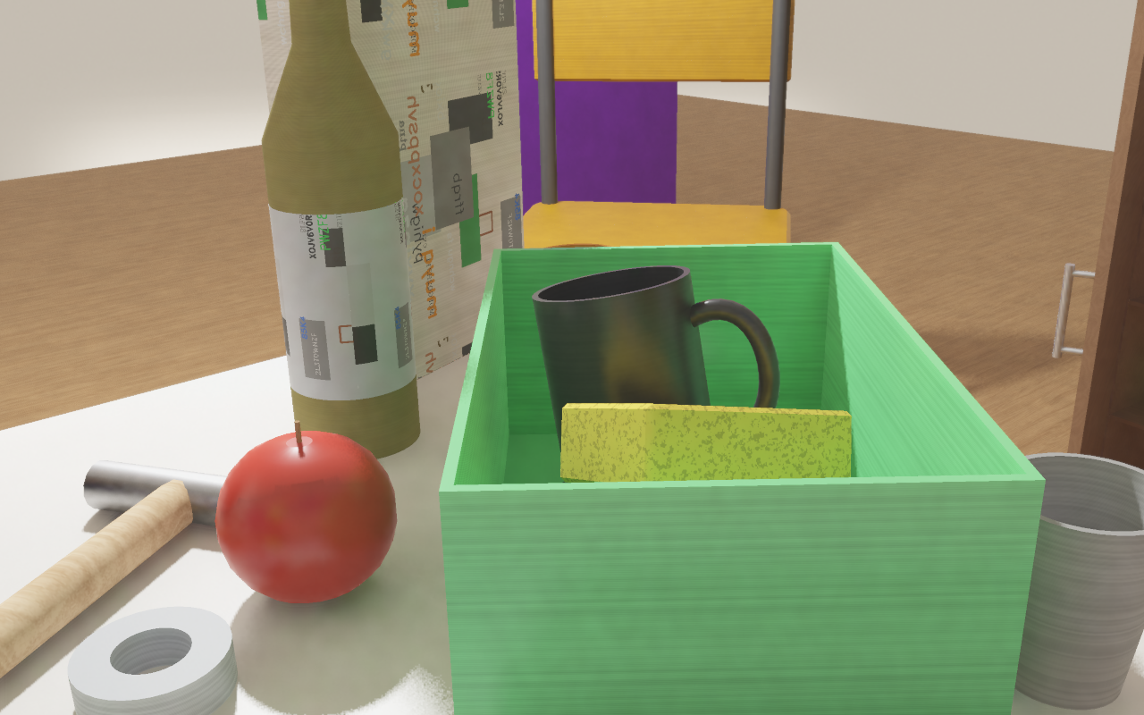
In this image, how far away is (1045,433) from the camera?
2090 mm

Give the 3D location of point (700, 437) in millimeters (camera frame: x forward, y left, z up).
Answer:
(424, -49, -30)

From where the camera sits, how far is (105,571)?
520mm

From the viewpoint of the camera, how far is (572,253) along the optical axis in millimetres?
644

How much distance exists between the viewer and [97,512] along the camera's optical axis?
608 mm

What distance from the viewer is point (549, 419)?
2.236ft

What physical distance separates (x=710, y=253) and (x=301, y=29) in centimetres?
25.7

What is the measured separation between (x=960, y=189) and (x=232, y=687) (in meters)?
3.955

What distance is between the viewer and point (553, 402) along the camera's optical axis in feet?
1.751

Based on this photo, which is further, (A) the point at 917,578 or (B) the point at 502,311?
(B) the point at 502,311

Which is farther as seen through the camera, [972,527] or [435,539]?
[435,539]

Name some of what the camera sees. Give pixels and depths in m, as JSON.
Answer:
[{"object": "cup", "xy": [1084, 583], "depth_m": 0.413}, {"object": "sponge", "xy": [702, 443], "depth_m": 0.424}]

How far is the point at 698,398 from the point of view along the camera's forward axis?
1.716 ft

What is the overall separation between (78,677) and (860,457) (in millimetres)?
385

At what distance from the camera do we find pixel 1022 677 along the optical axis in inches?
17.63

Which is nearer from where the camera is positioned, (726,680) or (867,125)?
(726,680)

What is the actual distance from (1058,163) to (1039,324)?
6.784 feet

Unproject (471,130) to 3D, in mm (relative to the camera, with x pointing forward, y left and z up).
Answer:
(781, 70, 159)
